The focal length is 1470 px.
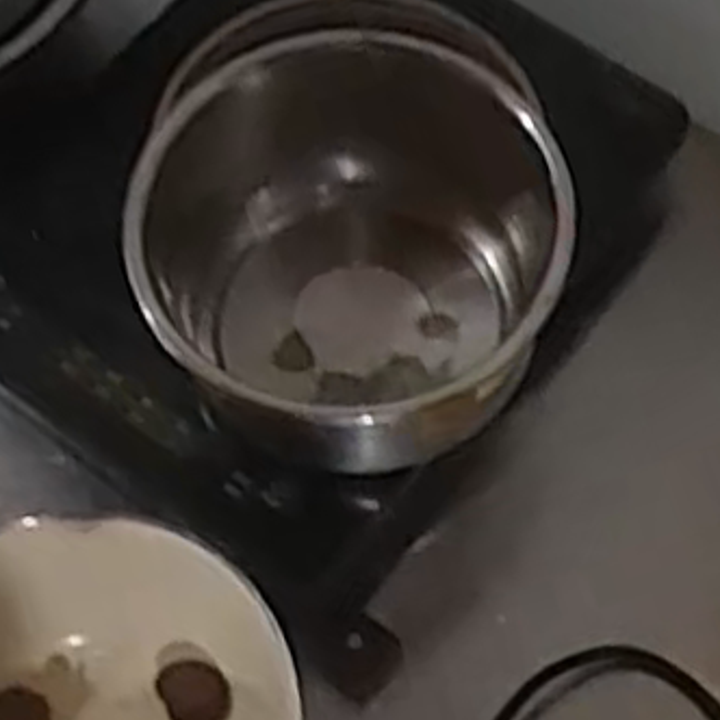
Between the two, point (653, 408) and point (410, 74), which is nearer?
point (410, 74)

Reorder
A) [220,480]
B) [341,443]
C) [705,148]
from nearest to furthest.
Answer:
[341,443] < [220,480] < [705,148]

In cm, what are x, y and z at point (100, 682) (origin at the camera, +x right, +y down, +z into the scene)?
(-12.4, 15.5, 71.4)

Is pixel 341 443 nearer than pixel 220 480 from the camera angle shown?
Yes

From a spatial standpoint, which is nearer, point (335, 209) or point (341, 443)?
point (341, 443)

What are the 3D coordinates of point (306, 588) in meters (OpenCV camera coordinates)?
(-0.025, 0.108, 0.696)

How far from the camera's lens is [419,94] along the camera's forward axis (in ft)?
2.249

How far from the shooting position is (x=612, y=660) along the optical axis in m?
0.711

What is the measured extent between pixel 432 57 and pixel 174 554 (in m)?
0.255

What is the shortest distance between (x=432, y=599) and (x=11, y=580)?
0.915ft

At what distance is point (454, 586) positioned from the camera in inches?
34.32

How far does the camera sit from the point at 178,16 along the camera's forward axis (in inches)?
33.19

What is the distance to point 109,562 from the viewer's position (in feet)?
2.218

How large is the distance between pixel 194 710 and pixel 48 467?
152 millimetres

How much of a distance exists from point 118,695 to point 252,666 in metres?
0.076

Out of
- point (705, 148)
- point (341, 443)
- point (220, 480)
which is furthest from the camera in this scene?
point (705, 148)

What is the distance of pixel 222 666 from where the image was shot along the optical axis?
0.694 m

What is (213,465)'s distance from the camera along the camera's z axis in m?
0.703

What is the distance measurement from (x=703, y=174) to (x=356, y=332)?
0.747 ft

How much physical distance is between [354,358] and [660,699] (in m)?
0.224

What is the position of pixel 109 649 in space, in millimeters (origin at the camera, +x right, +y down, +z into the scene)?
(-119, 138, 706)

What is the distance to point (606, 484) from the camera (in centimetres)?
84.1

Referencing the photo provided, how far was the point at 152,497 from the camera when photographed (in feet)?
2.324
